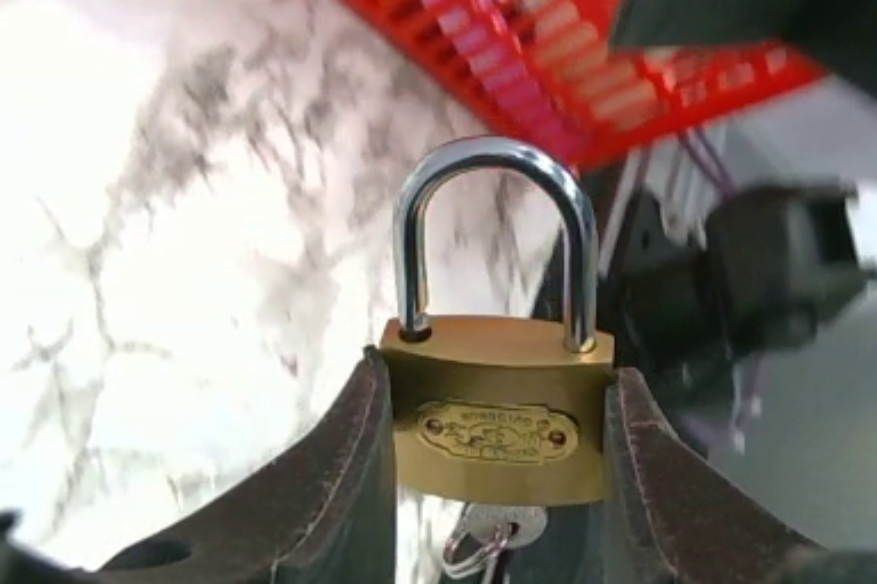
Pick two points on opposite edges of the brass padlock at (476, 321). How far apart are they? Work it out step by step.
Physical size ≈ 3.1 cm
Edge pixels: (393, 321), (594, 321)
Size in the image = 594 − 393 = 201 px
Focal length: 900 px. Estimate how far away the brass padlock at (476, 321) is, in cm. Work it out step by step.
Depth = focal length × physical size / size in the image = 900 × 3.1 / 201 = 13.9 cm
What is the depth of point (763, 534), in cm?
8.0
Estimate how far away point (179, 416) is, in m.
0.344
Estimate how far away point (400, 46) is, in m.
0.492
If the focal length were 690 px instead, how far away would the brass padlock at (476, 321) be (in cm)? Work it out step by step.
Depth = focal length × physical size / size in the image = 690 × 3.1 / 201 = 10.6 cm
